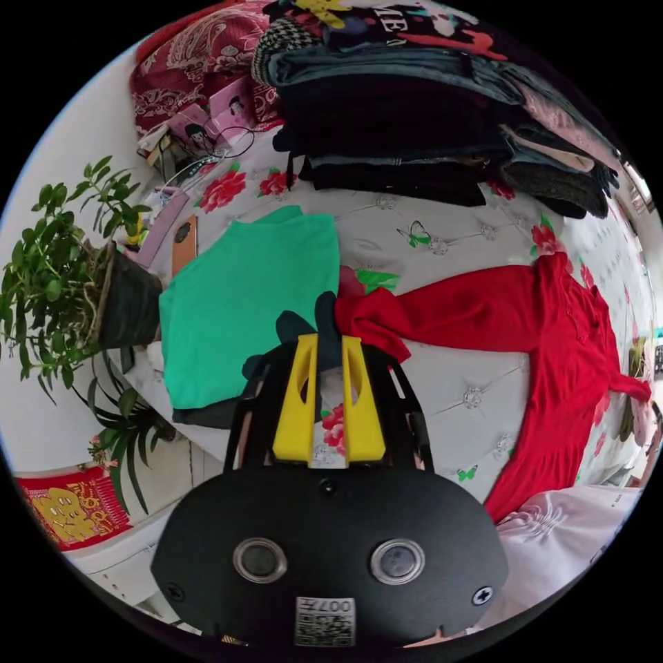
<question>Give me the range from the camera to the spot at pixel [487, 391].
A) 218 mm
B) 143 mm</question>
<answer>A</answer>
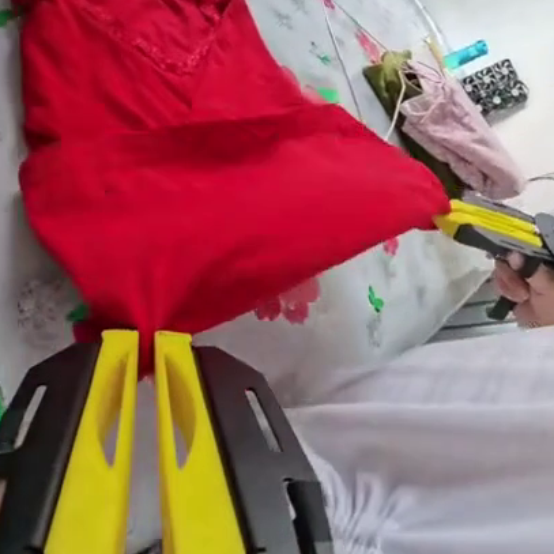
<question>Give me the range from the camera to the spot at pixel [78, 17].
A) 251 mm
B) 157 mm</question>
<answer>A</answer>
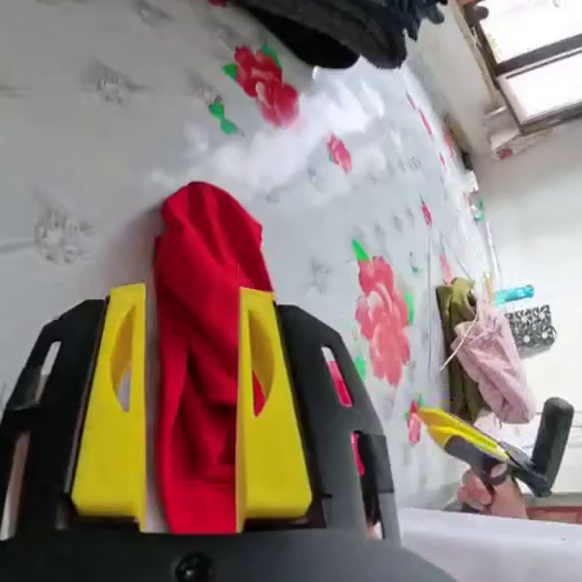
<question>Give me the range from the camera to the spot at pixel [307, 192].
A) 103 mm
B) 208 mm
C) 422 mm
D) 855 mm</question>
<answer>C</answer>
